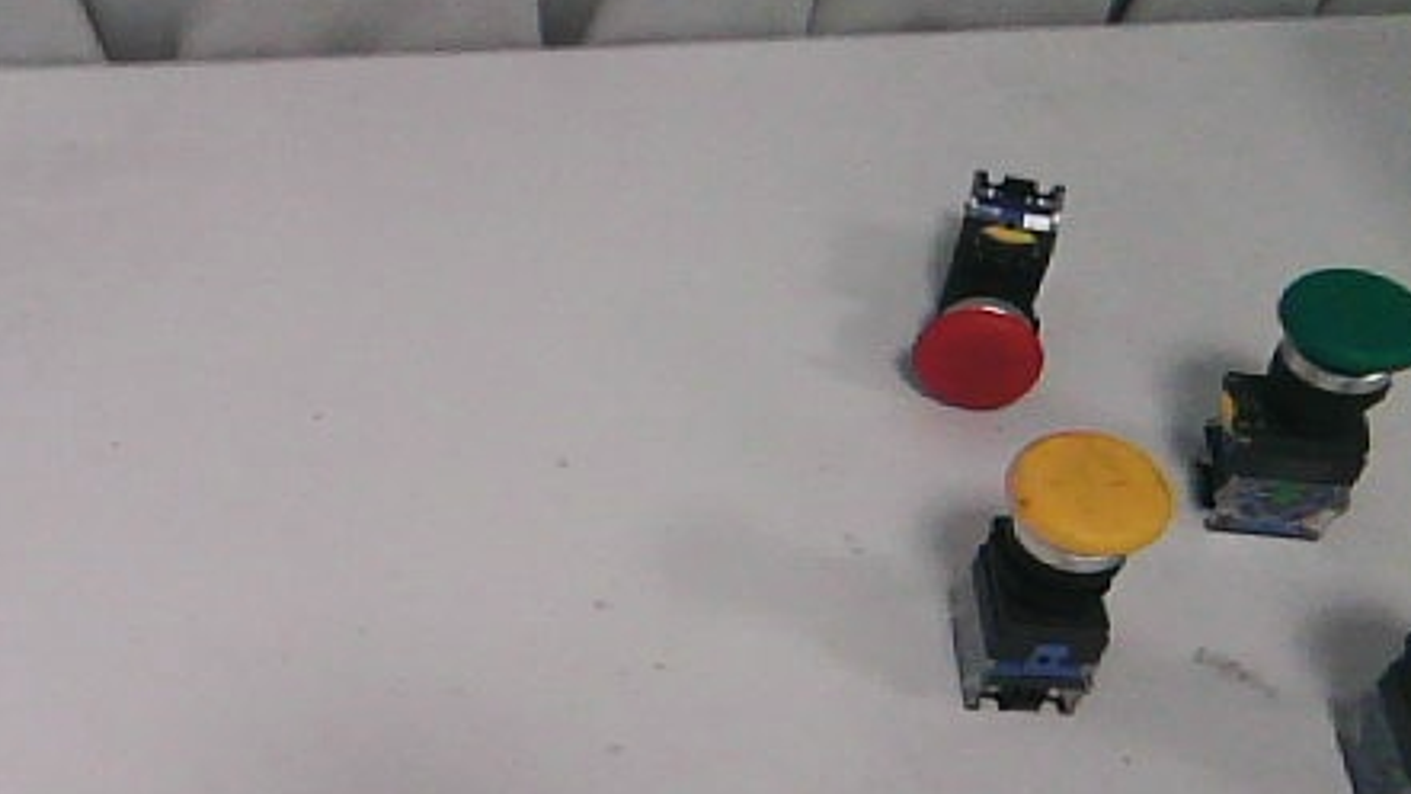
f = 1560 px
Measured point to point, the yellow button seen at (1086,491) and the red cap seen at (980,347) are 11cm apart.
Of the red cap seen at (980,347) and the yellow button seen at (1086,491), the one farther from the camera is the red cap.
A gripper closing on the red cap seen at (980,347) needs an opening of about 4cm.
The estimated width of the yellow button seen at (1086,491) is 4cm.
